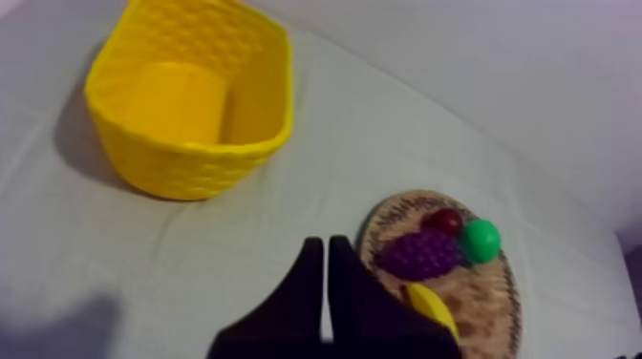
<question>Point [39, 171] is how far from the camera in centimetres?</question>
<answer>31 cm</answer>
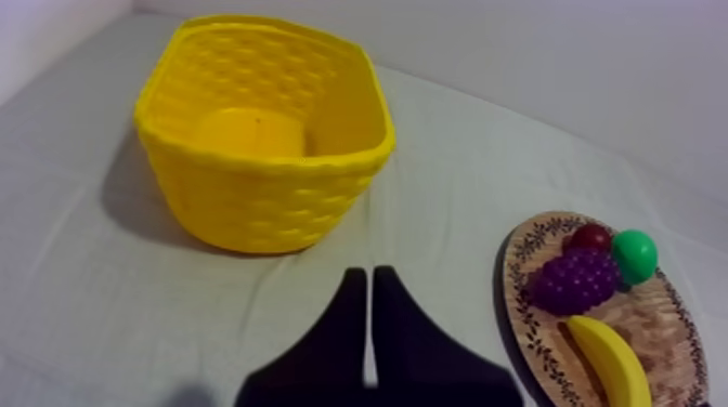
<question>Point [53, 114] is how far from the camera in centimetres?</question>
<answer>39 cm</answer>
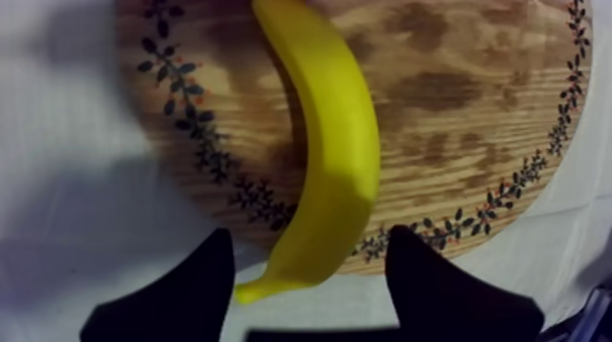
<question>Point [293, 256] is how far from the camera in centimetres?</question>
<answer>17 cm</answer>
